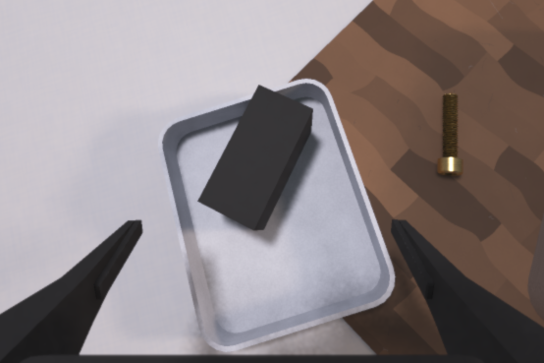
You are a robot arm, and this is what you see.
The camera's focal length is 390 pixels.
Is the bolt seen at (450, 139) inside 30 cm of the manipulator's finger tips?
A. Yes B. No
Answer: A
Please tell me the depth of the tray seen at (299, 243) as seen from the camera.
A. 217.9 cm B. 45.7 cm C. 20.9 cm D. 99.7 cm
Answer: C
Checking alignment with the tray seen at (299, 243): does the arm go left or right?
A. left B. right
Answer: B
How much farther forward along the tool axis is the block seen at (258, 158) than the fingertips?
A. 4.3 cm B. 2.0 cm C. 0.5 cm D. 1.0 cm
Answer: A
